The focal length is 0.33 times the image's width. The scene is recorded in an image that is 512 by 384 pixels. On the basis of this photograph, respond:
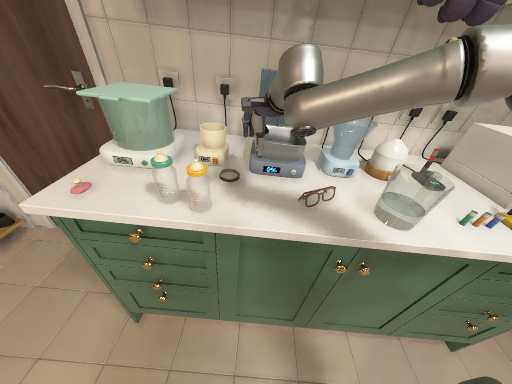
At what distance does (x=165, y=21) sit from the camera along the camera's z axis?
690 mm

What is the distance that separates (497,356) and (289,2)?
2035 millimetres

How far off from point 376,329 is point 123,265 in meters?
1.144

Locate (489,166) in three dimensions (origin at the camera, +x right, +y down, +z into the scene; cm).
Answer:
(85.4, -9.3, 68.4)

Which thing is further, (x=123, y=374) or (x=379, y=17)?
(x=123, y=374)

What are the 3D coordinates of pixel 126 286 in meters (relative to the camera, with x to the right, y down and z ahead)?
(-0.523, 0.381, 0.755)

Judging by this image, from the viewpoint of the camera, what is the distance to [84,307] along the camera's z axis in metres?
1.040

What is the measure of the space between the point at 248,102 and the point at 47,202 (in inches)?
21.47

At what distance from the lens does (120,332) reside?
0.968 metres

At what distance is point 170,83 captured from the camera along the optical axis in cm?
78.2

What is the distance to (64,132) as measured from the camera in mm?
972

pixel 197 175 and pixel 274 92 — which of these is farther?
pixel 197 175

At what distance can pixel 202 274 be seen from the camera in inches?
26.49

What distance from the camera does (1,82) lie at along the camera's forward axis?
0.843 m

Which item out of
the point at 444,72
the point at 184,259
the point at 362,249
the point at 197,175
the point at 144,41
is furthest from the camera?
the point at 144,41

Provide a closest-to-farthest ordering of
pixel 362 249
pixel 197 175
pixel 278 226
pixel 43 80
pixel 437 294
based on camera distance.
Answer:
pixel 197 175
pixel 278 226
pixel 362 249
pixel 437 294
pixel 43 80

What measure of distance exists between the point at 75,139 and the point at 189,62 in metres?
0.766

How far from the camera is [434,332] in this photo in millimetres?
905

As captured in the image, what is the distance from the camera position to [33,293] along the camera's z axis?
1070 millimetres

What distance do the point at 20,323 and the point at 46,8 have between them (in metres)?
1.441

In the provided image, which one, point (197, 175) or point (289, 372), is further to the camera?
point (289, 372)

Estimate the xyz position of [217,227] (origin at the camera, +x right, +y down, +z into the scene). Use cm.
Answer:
(-9.4, 8.7, 45.8)

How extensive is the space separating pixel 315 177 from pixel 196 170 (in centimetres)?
43.6
